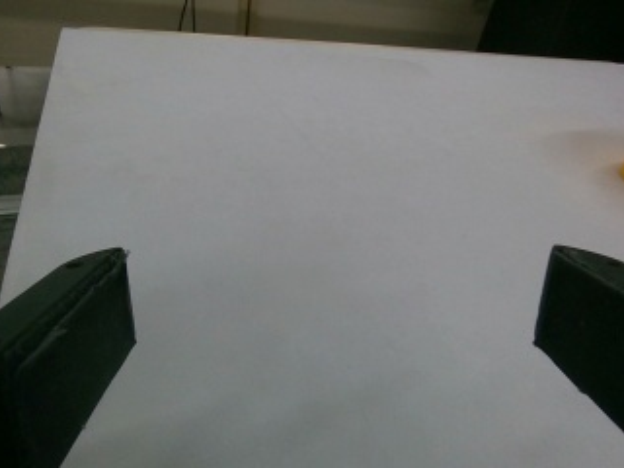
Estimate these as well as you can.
- What distance is point (168, 160) from the camera at?
- About 224 mm
- What's the camera depth reading for point (396, 80)?
- About 374 mm
- Point (486, 114) or point (621, 205), farther from camera?
- Point (486, 114)
- How long would a straight line from point (416, 361) to point (162, 283) be?
- About 101 mm
- Q: distance between point (168, 160) and point (63, 180)?
- About 52 mm
- Tell me the distance from the camera to point (162, 283).
- About 163 mm
- Is point (63, 180) less than 100 mm out from the lens? True or false?
- False
